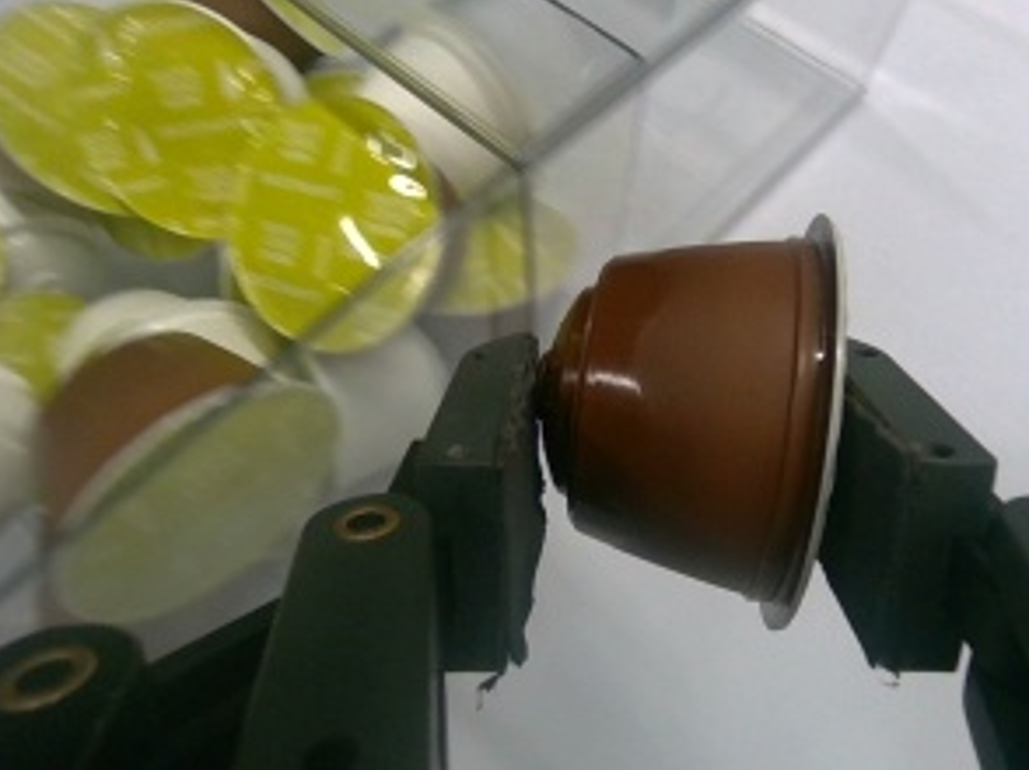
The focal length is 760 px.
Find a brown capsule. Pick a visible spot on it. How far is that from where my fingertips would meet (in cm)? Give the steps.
Where the fingertips would meet: at (660, 407), depth ≈ 11.2 cm
Brown capsule: at (701, 411), depth ≈ 8.5 cm
Ahead = object depth - fingertip depth = 8.5 - 11.2 = -2.7 cm
Right of the fingertips ≈ 0.2 cm
Down from the fingertips ≈ -0.2 cm
Distance = √(ahead² + right² + down²) = √((-2.7)² + 0.2² + (-0.2)²) = 2.7 cm
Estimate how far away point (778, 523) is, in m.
0.083
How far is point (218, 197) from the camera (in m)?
0.178
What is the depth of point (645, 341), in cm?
8.9
